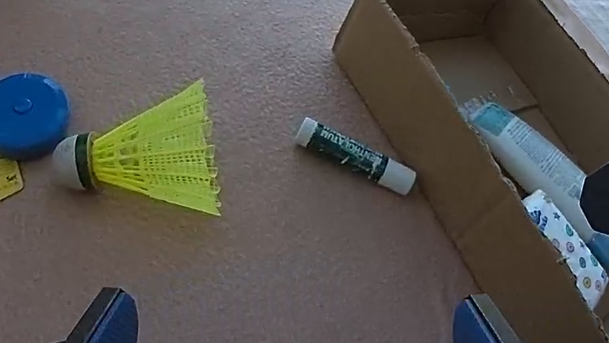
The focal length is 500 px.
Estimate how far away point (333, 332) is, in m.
0.227
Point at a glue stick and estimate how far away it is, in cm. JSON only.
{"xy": [317, 138], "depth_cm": 27.3}
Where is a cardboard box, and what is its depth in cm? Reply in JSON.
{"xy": [476, 53], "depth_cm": 38.0}
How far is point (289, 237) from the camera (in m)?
0.249
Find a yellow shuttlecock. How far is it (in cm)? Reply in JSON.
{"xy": [159, 152], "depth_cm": 20.6}
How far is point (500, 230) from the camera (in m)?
0.237
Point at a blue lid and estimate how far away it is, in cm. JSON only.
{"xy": [24, 112], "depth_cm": 22.5}
